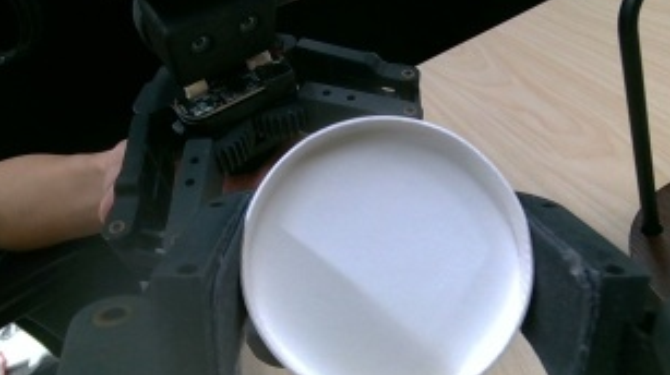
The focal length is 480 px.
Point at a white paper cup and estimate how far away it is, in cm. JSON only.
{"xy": [389, 245], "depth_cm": 8.4}
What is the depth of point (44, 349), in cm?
139.8
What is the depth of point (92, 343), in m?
0.060
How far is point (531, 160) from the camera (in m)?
0.308
